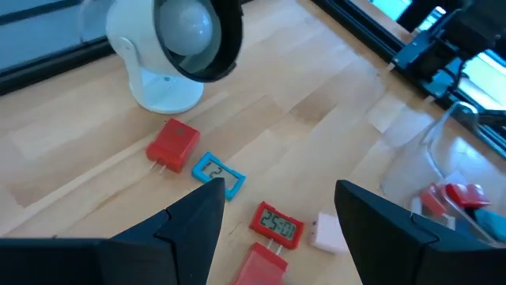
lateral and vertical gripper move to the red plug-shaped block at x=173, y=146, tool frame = 112 mm to the left, 54 mm down.
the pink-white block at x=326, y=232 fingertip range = 240 mm.
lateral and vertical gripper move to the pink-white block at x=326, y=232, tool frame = 77 mm to the right, 155 mm down.
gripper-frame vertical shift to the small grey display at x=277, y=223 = 147 mm down.
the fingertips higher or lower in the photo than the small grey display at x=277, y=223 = Higher.
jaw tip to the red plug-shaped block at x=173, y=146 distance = 235 mm.
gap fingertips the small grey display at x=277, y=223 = 227 mm.
